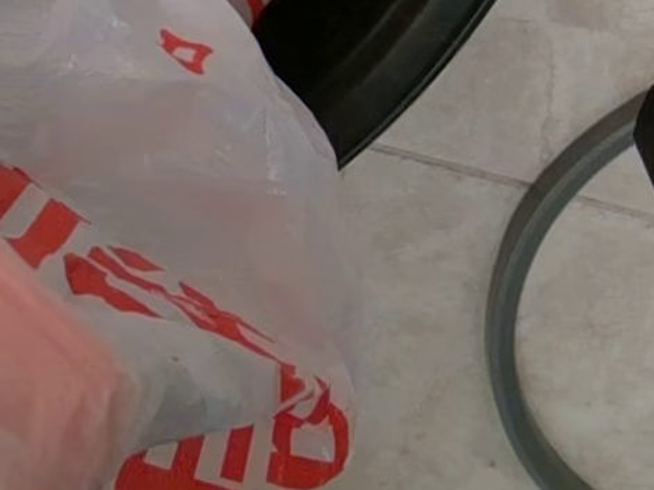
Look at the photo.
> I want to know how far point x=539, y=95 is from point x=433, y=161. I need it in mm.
55 mm
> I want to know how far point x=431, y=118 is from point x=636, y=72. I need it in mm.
90 mm
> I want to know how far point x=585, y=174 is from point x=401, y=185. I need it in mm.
81 mm
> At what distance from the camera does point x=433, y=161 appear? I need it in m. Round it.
0.41 m
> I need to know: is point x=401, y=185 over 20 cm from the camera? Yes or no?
yes
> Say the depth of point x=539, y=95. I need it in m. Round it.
0.40 m
